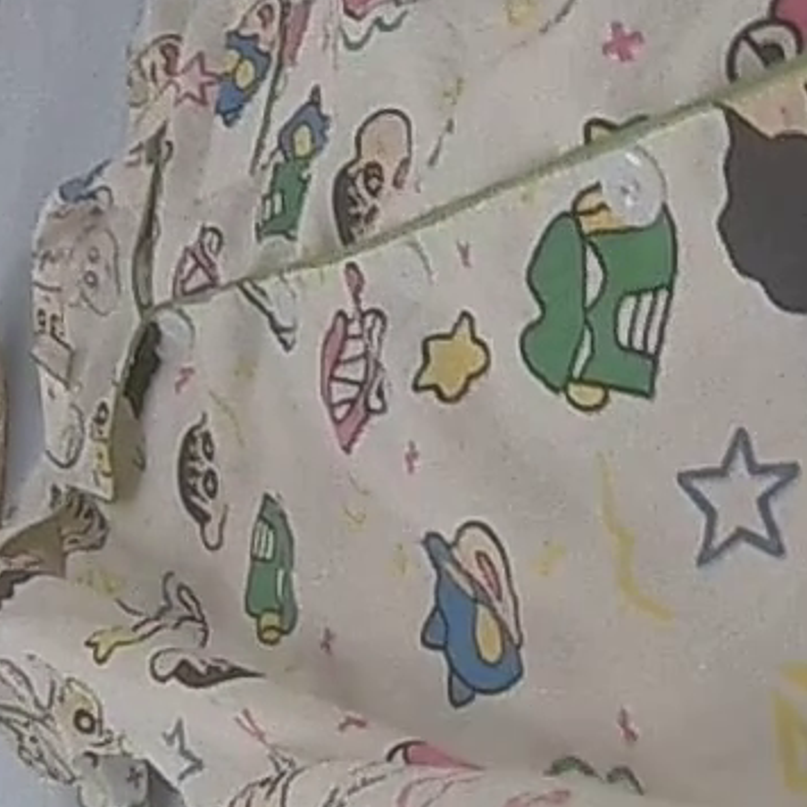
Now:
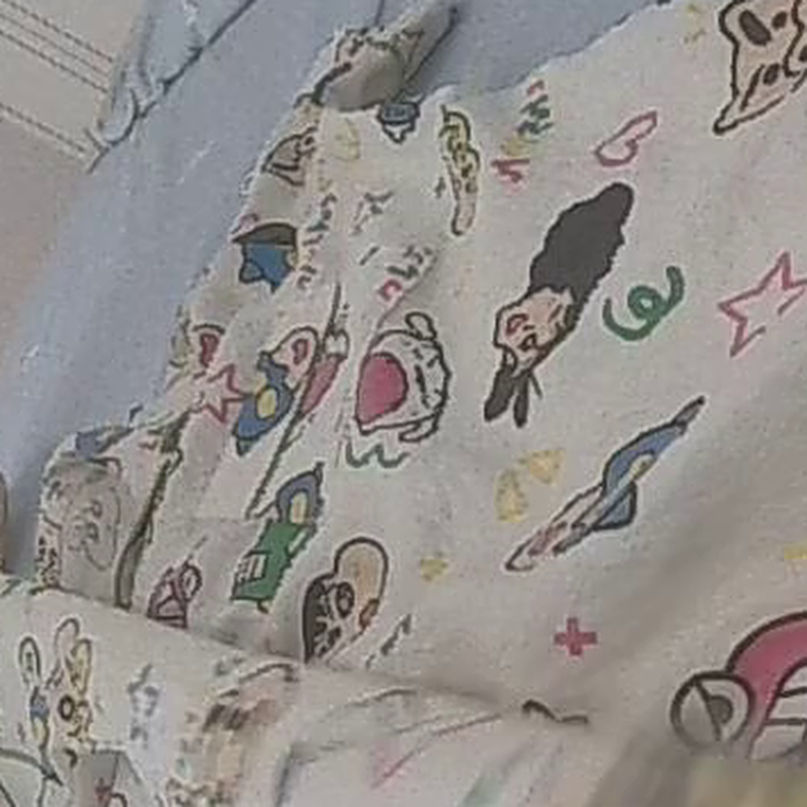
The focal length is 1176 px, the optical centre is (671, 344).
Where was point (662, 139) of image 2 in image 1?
out of view
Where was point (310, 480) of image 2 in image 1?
[308, 109]
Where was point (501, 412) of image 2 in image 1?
out of view
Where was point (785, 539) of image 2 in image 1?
out of view
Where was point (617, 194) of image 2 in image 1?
out of view
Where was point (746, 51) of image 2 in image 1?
out of view
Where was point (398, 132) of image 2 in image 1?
out of view
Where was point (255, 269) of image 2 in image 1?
out of view
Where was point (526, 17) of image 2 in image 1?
out of view
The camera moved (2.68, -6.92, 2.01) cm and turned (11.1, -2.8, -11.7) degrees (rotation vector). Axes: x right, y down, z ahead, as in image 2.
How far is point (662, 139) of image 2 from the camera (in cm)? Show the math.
In image 1: out of view, so can't triangulate
Depth by eye ≈ 30.7 cm
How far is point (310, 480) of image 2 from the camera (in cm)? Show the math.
In image 1: (308, 109)
Lens distortion: too large to triangulate
Depth by eye ≈ 38.2 cm
